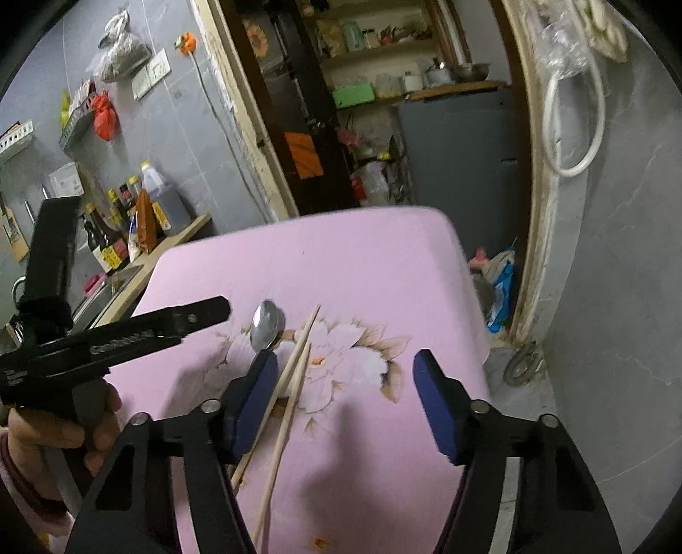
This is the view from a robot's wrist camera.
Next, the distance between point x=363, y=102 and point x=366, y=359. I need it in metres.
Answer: 1.674
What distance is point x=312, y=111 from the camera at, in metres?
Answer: 1.168
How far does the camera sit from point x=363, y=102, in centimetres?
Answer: 133.8
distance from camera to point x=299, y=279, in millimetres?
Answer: 295
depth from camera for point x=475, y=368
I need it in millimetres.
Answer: 160
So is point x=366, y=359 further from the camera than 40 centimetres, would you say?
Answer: no
